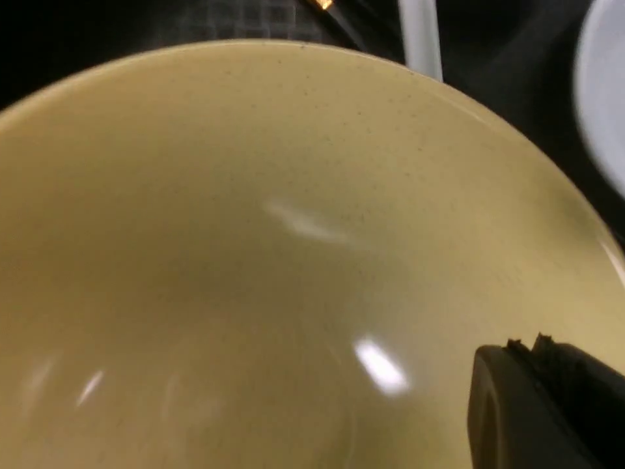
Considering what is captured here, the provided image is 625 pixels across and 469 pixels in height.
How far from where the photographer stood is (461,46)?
0.841 feet

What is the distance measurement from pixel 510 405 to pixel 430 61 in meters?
0.185

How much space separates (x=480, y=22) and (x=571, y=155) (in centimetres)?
7.0

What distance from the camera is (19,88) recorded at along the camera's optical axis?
0.214m

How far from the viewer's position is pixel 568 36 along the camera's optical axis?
0.268m

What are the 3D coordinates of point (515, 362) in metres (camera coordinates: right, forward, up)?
(0.036, 0.105, -0.023)

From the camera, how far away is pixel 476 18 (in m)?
0.259

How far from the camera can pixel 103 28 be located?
0.725 ft

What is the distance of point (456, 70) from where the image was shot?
0.255m

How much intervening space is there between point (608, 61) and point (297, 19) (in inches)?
5.63

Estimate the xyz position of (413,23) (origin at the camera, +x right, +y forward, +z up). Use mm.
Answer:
(42, 251, 89)

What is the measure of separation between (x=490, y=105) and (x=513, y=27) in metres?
0.038

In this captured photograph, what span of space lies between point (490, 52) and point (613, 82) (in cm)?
6.0

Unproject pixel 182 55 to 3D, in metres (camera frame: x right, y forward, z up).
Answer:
(-0.032, 0.144, 0.044)

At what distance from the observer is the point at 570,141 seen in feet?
0.859

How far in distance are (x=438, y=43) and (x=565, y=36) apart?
0.062m

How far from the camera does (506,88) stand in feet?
0.848

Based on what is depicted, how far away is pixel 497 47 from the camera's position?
0.853ft
